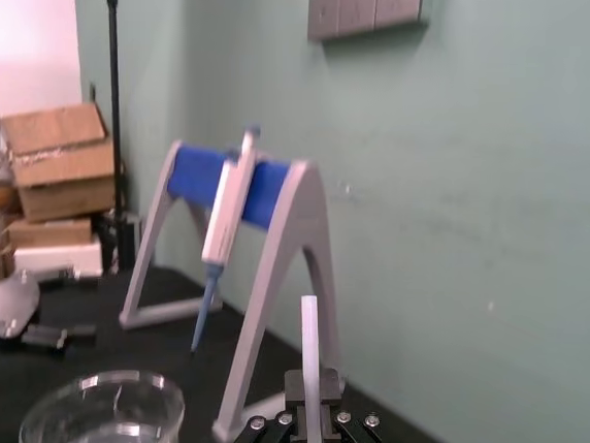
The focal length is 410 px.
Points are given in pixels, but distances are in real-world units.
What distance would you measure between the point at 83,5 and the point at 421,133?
224.5 cm

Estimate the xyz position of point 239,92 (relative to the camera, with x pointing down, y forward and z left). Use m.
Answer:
(-0.348, 1.105, 0.150)

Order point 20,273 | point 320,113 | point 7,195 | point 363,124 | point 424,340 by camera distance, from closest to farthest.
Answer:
point 20,273 < point 424,340 < point 363,124 < point 320,113 < point 7,195

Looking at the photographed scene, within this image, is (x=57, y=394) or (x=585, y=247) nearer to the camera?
(x=57, y=394)

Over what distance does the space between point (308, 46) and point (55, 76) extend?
6.720ft

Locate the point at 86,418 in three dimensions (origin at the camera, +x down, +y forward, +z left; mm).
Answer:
(137, 273, 145)

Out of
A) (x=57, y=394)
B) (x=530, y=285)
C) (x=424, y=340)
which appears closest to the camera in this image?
(x=57, y=394)

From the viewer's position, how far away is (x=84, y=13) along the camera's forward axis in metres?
2.180

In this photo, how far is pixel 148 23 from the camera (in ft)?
5.004

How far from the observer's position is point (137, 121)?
1.703m

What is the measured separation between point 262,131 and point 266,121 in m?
0.031

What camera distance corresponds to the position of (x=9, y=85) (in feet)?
7.144

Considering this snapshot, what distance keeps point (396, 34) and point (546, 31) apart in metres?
0.242

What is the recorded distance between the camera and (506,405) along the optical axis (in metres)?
0.623

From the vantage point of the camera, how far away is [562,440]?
56.7cm

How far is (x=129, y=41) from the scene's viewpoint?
66.26 inches

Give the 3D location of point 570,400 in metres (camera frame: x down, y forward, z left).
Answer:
(0.247, 0.556, -0.381)

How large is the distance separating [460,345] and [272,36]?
785 millimetres

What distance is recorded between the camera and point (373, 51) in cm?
76.0

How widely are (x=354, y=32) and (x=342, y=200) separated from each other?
0.317m

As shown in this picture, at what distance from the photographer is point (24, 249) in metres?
1.641

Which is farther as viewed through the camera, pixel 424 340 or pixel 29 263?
pixel 29 263

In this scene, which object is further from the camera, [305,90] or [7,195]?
[7,195]
